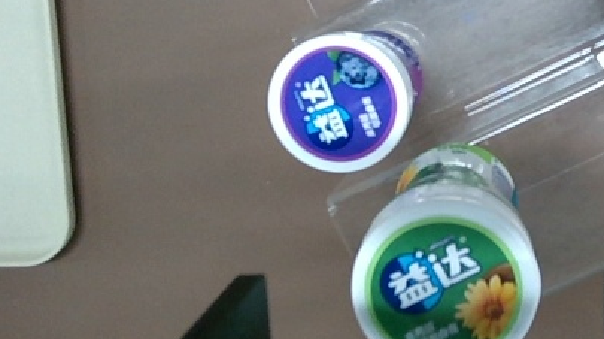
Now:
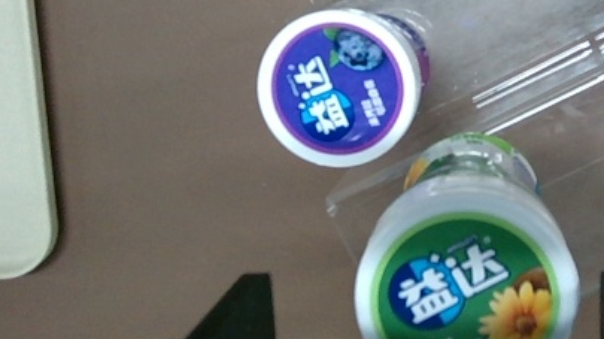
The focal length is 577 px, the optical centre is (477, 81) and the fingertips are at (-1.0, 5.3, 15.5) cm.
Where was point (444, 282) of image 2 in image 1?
[426, 274]
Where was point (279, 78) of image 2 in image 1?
[287, 94]
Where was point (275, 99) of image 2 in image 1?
[283, 112]
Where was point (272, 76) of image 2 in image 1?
[281, 92]
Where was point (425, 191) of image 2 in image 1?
[414, 198]
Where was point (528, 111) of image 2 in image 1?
[512, 122]
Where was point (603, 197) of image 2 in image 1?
[576, 201]
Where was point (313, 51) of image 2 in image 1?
[318, 70]
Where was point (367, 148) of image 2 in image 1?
[364, 156]
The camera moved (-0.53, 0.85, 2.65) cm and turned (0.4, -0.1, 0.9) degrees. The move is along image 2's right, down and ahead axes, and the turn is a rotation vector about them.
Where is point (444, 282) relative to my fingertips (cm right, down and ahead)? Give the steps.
In image 1: (426, 274)
Lens distortion: small
With the camera's turn undone = (426, 274) rotated by (-0.4, 0.1, -0.9) degrees = (430, 279)
Disparity in x = 430 − 444 = -14 px
Pixels from centre = 430 − 477 = -47 px
Depth = (focal length × move right − pixels from centre × move ahead) ÷ disparity = (577 × (-0.53) − (-47) × 2.65) ÷ (-14) = (-305.81 − (-124.55)) ÷ (-14) = -181.26 ÷ (-14) = 12.9 cm
Right of the camera = (x − centre x) × depth ÷ focal length = (444 − 477) × 12.9 ÷ 577 = -0.7 cm
Down from the camera = (y − centre y) × depth ÷ focal length = (282 − 81) × 12.9 ÷ 577 = 4.5 cm
Offset = (right, down, depth) − fingertips = (-0.7, 4.5, 12.9) − (-1.0, 5.3, 15.5) = (0.3, -0.8, -2.6) cm
Between the fingers? maybe
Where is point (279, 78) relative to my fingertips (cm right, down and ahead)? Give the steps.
In image 1: (287, 94)
Lens distortion: small
With the camera's turn undone = (287, 94) rotated by (-0.4, 0.1, -0.9) degrees = (288, 101)
Disparity in y = 101 − 78 = 23 px
Pixels from centre = 101 − 81 = 20 px
Depth = (focal length × move down − pixels from centre × move ahead) ÷ disparity = (577 × 0.85 − 20 × 2.65) ÷ 23 = (490.45 − 53) ÷ 23 = 437.45 ÷ 23 = 19.0 cm
Right of the camera = (x − centre x) × depth ÷ focal length = (279 − 477) × 19.0 ÷ 577 = -6.5 cm
Down from the camera = (y − centre y) × depth ÷ focal length = (78 − 81) × 19.0 ÷ 577 = -0.1 cm
Offset = (right, down, depth) − fingertips = (-6.5, -0.1, 19.0) − (-1.0, 5.3, 15.5) = (-5.5, -5.4, 3.5) cm
Between the fingers? no
